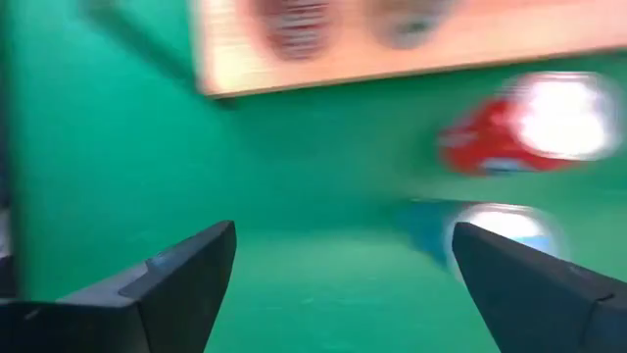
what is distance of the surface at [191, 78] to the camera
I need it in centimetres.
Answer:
Roughly 31.5 centimetres.
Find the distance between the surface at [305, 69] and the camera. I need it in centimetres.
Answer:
Roughly 26.9 centimetres.
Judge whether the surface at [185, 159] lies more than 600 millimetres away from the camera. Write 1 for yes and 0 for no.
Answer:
0
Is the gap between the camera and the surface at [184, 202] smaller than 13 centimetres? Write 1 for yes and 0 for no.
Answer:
0
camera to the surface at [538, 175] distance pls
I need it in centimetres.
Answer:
Roughly 31.2 centimetres.
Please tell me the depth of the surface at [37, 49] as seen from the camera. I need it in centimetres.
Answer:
Roughly 31.4 centimetres.
